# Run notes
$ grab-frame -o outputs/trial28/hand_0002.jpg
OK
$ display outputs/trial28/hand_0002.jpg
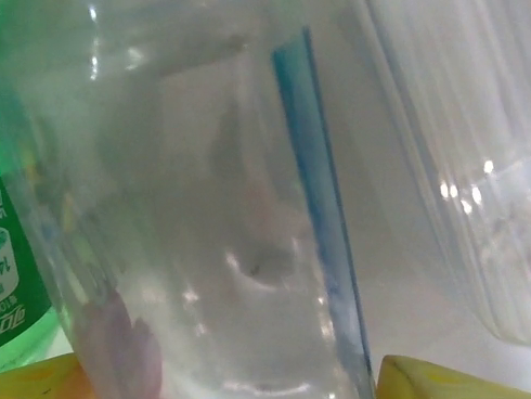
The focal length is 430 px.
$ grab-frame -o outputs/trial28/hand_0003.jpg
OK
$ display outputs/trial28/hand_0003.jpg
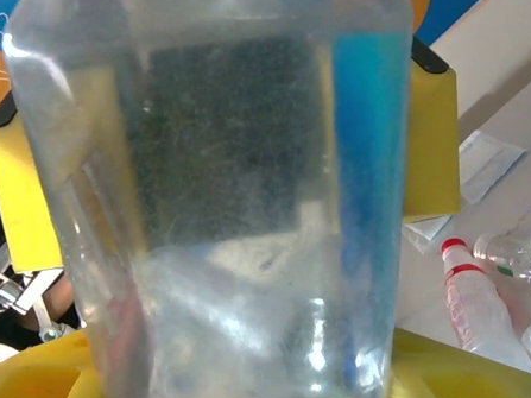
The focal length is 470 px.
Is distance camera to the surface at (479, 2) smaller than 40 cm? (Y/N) N
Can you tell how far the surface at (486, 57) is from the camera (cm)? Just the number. 72.9
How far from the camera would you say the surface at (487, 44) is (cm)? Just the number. 71.9
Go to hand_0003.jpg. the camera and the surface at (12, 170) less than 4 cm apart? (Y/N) N
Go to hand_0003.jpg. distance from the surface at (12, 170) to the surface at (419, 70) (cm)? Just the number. 8.7
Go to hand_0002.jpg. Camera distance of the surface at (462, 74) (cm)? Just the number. 11.2
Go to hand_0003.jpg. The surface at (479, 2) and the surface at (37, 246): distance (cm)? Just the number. 76.2
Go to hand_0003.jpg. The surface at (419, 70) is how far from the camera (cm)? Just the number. 10.1
